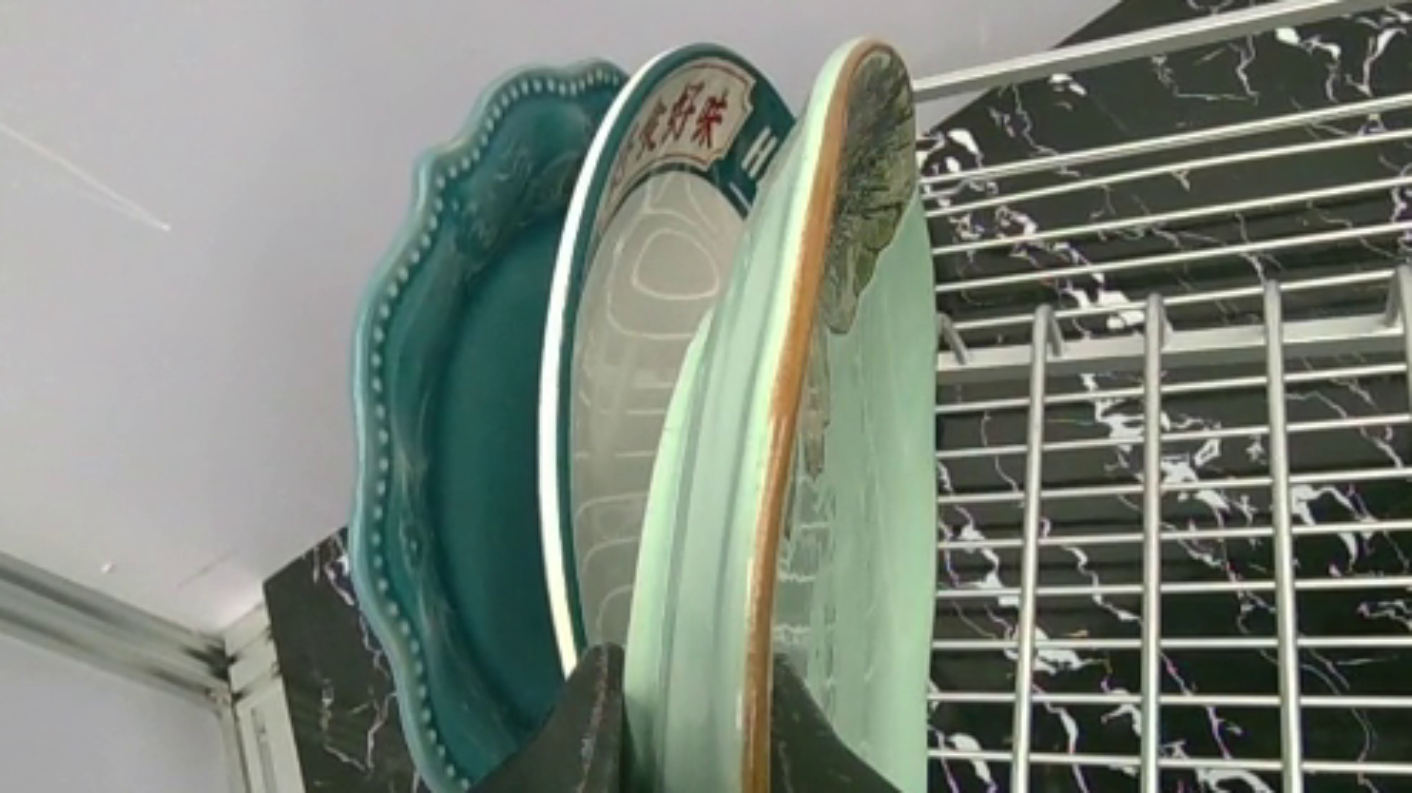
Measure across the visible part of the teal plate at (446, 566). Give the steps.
Real size ≈ 14.4 cm
Edges: (429, 787), (502, 80)
Size in the image = sqrt((502 - 429)^2 + (787 - 80)^2) = 711 px
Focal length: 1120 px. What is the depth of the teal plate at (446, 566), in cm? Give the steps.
Distance from the camera = focal length * real size / size in the image = 1120 * 14.4 / 711 = 22.7 cm
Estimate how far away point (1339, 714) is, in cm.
44.6
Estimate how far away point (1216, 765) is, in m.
0.456
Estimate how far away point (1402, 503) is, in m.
0.469
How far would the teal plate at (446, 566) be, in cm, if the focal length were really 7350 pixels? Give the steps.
Distance from the camera = focal length * real size / size in the image = 7350 * 14.4 / 711 = 148.9 cm
